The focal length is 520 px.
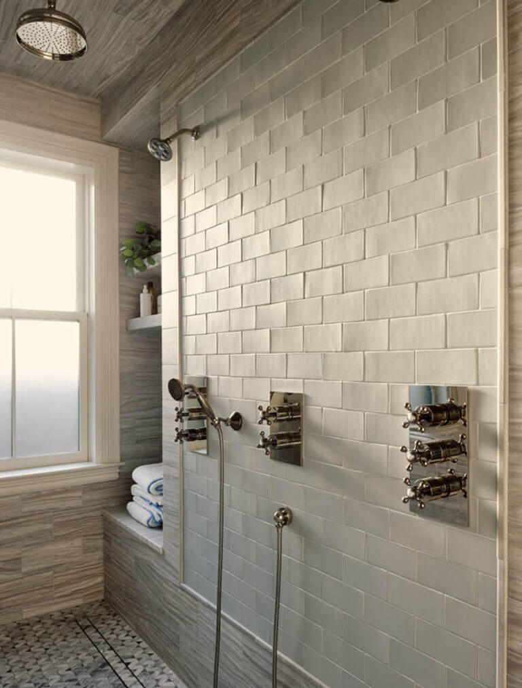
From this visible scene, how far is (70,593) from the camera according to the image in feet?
8.50

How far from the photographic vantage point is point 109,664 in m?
2.10

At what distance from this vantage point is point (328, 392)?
1.39 m

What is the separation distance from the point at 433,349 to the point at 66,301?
6.97 feet

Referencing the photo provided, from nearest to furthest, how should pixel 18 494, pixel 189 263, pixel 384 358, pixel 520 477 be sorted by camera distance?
1. pixel 520 477
2. pixel 384 358
3. pixel 189 263
4. pixel 18 494

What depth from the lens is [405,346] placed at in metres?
1.18

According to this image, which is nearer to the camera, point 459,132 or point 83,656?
point 459,132

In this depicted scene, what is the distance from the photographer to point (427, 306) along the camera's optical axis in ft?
3.74

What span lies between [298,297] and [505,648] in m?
0.93

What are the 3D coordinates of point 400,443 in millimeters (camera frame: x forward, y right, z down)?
(1190, 317, 227)

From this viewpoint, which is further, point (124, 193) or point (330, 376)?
point (124, 193)

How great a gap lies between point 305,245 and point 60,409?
1.77m

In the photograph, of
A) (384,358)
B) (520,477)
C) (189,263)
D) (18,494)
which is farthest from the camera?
(18,494)

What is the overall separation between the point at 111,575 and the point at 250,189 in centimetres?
202

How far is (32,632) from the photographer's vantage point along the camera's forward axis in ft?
7.72

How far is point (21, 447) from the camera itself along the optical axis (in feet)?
8.34

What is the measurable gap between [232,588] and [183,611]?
0.37m

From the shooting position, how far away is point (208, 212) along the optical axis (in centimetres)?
188

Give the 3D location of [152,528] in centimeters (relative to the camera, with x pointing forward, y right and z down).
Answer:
(239, -49, 84)

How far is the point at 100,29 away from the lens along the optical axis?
6.90 ft

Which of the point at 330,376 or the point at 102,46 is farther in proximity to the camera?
the point at 102,46

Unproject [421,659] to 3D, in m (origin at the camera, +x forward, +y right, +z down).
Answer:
(1.14, 0.35, 0.69)

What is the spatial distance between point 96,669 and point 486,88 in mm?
2329
